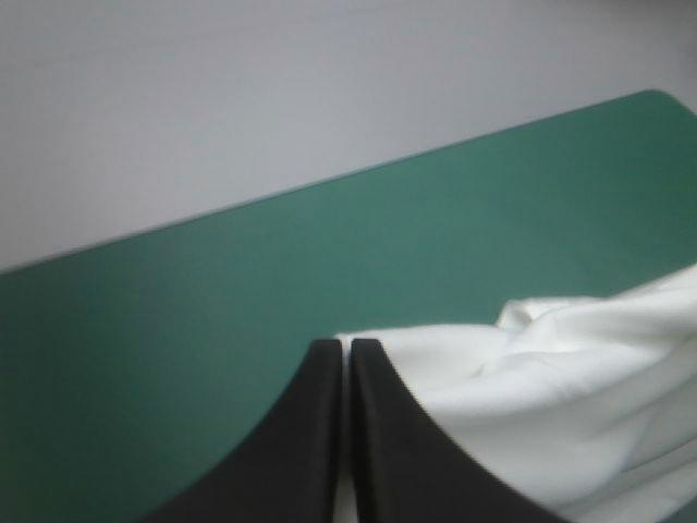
> Which is further off, pixel (237,68) or pixel (323,320)?
pixel (237,68)
> Farther one, pixel (646,60) or pixel (133,31)?
pixel (646,60)
> how about pixel (181,193), is it farther than 50 inches from the camera
no
